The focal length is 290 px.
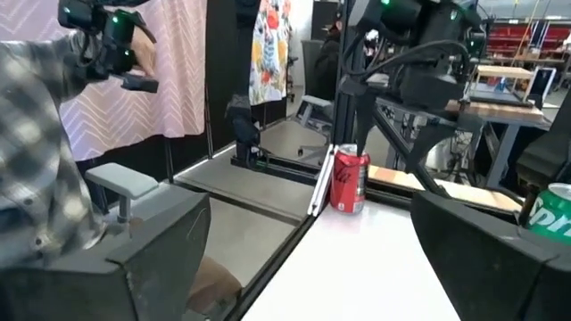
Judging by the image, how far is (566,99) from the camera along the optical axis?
43.5cm

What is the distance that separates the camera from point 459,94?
303 mm

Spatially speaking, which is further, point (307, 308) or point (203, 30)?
point (203, 30)

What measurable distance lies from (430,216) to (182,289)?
3.20 inches

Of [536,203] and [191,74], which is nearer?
[536,203]

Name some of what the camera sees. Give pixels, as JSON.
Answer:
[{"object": "person", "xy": [37, 134]}]

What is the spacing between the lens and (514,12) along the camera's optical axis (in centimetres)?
329.2

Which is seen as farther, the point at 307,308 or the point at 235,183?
the point at 235,183

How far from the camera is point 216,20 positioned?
7.991ft

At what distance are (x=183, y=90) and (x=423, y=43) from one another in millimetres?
2142

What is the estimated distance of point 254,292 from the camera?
1.244 ft

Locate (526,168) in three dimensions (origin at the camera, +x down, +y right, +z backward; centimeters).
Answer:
(1.4, 39.5, -46.7)

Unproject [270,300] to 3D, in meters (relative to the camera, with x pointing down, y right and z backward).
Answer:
(0.180, -0.018, -0.371)

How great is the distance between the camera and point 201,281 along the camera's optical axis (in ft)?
1.205

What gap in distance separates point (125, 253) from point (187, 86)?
2369mm

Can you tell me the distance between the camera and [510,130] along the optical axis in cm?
153.3

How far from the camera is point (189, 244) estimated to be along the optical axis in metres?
0.088

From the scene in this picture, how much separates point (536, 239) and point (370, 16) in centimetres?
32.8
